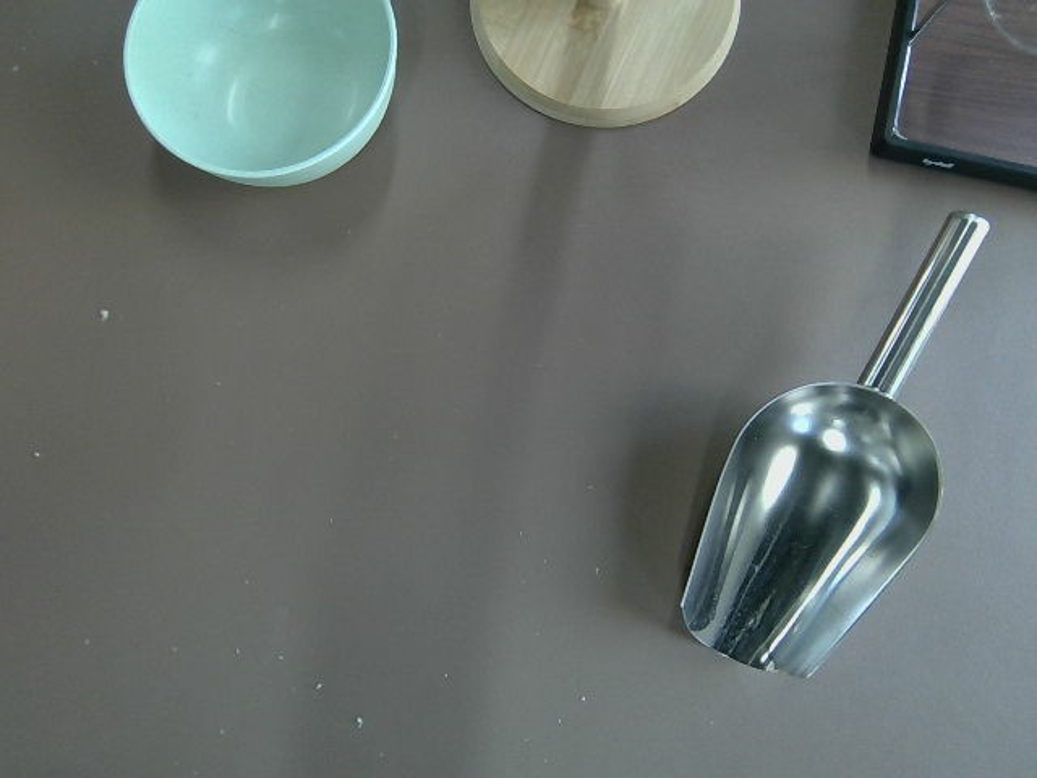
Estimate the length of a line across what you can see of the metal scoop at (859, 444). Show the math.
Physical size ≈ 8.4 cm
Opposite edges: (794, 391), (936, 507)
Size in the image = sqrt((936 - 794)^2 + (507 - 391)^2) = 183 px
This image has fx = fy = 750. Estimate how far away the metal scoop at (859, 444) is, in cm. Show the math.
Depth = focal length * physical size / size in the image = 750 * 8.4 / 183 = 34.4 cm
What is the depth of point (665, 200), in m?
0.411
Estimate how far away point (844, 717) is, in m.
0.374
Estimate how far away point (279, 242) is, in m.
0.411
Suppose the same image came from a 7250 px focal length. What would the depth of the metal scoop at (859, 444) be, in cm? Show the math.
Depth = focal length * physical size / size in the image = 7250 * 8.4 / 183 = 332.8 cm
